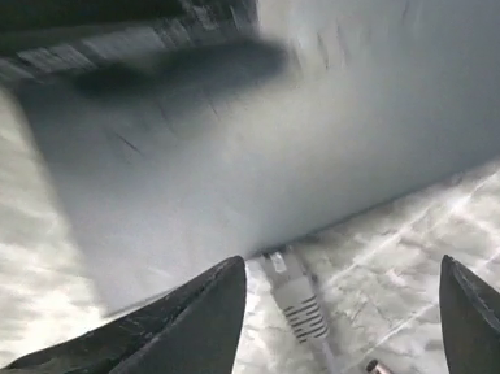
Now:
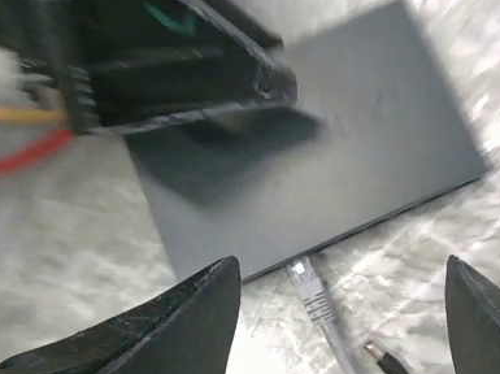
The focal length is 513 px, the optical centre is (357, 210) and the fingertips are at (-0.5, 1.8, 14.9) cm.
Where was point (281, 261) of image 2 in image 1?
[251, 254]
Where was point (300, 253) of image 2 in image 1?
[281, 244]
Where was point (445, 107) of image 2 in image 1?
out of view
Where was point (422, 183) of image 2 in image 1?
[461, 139]
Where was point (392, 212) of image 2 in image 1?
[416, 182]
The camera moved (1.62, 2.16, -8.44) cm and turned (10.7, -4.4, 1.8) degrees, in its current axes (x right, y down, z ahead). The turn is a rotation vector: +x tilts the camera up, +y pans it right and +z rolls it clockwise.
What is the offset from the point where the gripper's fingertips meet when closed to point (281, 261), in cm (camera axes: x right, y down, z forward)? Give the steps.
Same point in image 1: (251, 254)
Lens distortion: small
Corrected for the turn = (251, 254) rotated by (-10.7, 4.4, -1.8) degrees = (292, 355)
Shift in y = 355 - 261 = 94 px
Pixels from centre = 355 - 210 = 145 px
Depth = (focal length * move down - pixels from centre * move ahead) / shift = (513 * 2.16 - 145 * (-8.44)) / 94 = (1108.08 - (-1223.8)) / 94 = 2331.88 / 94 = 24.8 cm
Right of the camera = (x - centre x) * depth / focal length = (281 - 357) * 24.8 / 513 = -3.7 cm
Down from the camera = (y - centre y) * depth / focal length = (261 - 210) * 24.8 / 513 = 2.5 cm
Offset = (right, down, depth) - fingertips = (-3.7, 2.5, 24.8) - (-0.5, 1.8, 14.9) = (-3.2, 0.7, 9.9) cm
If I closed now, would that point be between the fingertips? no
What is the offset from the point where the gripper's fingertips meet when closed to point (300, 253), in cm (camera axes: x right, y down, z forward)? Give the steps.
Same point in image 1: (281, 244)
Lens distortion: small
Corrected for the turn = (281, 244) rotated by (-10.7, 4.4, -1.8) degrees = (322, 344)
Shift in y = 344 - 253 = 91 px
Pixels from centre = 344 - 210 = 134 px
Depth = (focal length * move down - pixels from centre * move ahead) / shift = (513 * 2.16 - 134 * (-8.44)) / 91 = (1108.08 - (-1130.96)) / 91 = 2239.04 / 91 = 24.6 cm
Right of the camera = (x - centre x) * depth / focal length = (300 - 357) * 24.6 / 513 = -2.7 cm
Down from the camera = (y - centre y) * depth / focal length = (253 - 210) * 24.6 / 513 = 2.1 cm
Offset = (right, down, depth) - fingertips = (-2.7, 2.1, 24.6) - (-0.5, 1.8, 14.9) = (-2.2, 0.3, 9.7) cm
If I closed now, would that point be between the fingertips? no
